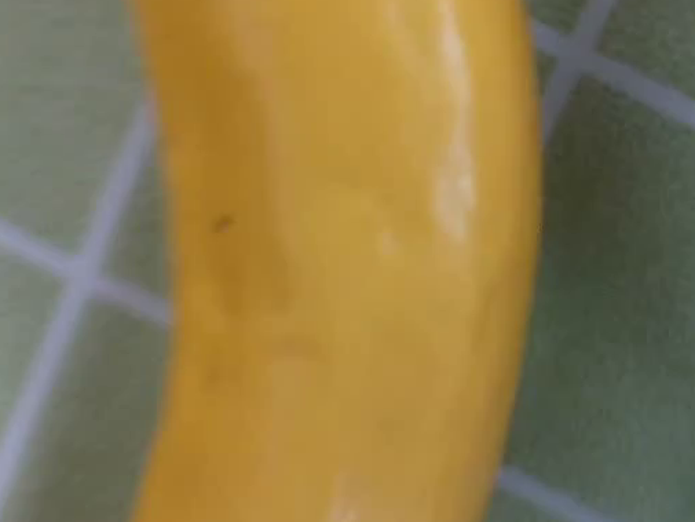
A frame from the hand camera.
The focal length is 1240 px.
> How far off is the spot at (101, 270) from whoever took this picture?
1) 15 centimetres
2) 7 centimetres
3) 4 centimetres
1
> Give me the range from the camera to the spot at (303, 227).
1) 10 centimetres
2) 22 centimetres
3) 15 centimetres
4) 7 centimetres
1
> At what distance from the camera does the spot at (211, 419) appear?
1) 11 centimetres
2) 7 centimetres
1
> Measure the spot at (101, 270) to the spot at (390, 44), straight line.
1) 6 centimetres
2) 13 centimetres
1
